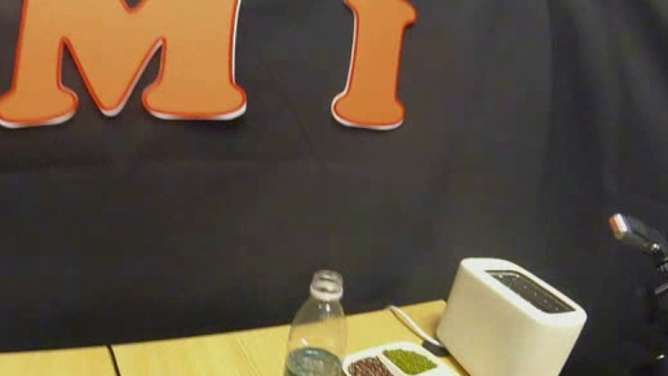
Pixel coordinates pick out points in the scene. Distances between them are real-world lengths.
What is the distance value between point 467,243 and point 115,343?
0.724m

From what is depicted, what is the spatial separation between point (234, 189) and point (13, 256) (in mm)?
349

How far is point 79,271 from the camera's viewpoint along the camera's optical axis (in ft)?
1.632

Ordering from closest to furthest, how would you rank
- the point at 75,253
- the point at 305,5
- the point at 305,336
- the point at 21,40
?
the point at 305,336 < the point at 21,40 < the point at 75,253 < the point at 305,5

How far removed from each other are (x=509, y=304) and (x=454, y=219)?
0.313 meters

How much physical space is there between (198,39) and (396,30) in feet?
1.089

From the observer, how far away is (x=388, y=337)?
651mm

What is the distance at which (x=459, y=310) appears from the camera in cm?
62.2

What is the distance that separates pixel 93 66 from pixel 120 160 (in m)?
0.155

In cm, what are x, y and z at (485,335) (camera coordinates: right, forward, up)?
(23.7, 54.8, -23.2)

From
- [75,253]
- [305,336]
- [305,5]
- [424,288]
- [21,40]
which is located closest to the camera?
[305,336]

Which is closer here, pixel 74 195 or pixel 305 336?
pixel 305 336

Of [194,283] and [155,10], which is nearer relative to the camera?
[155,10]

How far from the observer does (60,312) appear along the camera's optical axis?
49.1 centimetres

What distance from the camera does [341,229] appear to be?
688 mm

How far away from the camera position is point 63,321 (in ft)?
1.628

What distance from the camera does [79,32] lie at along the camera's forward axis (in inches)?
17.02

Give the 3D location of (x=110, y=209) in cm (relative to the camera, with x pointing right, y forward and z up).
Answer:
(-30.5, 50.4, -2.5)

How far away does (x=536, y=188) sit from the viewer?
2.948ft

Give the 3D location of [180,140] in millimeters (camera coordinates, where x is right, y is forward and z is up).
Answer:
(-205, 531, 80)

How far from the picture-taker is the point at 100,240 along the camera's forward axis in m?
0.504

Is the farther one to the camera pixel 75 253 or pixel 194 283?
pixel 194 283

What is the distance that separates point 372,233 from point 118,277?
1.428ft
